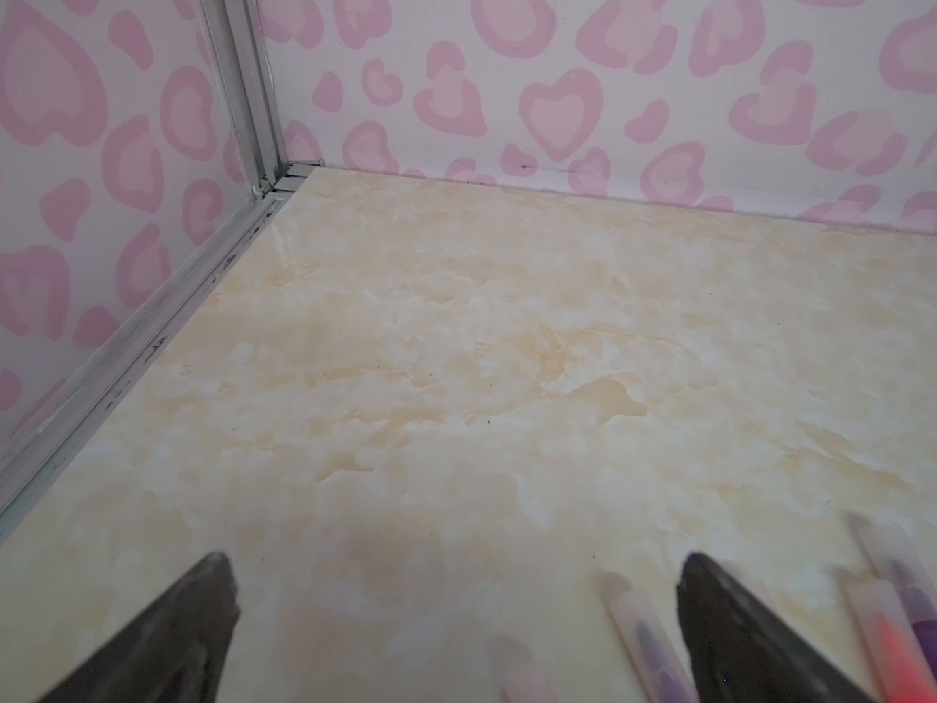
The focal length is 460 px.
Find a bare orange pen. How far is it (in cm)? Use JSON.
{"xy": [914, 699], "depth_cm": 15.9}
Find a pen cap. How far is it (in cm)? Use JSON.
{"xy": [883, 537], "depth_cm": 20.3}
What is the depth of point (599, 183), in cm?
44.6
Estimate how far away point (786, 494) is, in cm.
22.1
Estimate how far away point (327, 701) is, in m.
0.161
